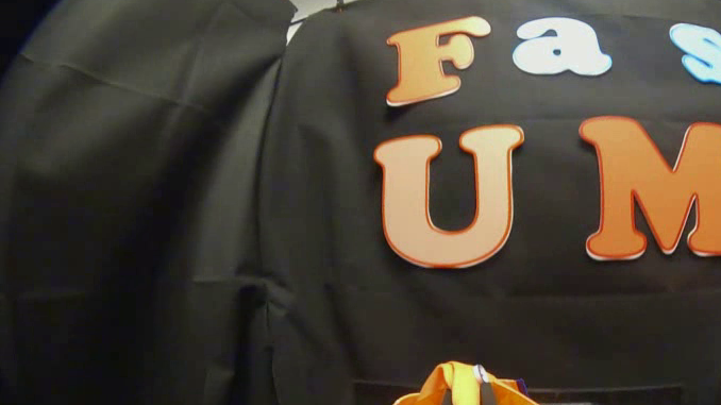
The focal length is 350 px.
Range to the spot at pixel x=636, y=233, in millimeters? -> About 505 mm.
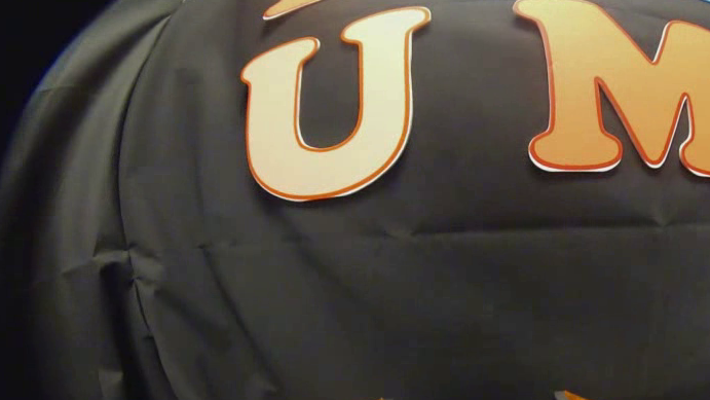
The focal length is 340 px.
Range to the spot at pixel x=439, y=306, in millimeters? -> About 426 mm.
